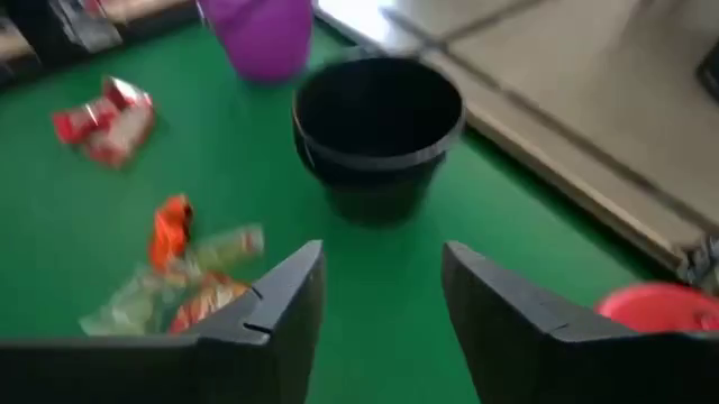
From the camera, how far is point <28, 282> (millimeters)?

Maybe 343 mm.

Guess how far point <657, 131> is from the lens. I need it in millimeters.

About 1588 mm.

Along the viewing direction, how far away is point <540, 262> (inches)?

13.6 in from the camera.

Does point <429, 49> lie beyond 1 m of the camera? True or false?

true

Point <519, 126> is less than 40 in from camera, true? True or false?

false

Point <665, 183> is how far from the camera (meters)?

Roughly 1.427 m from the viewpoint.

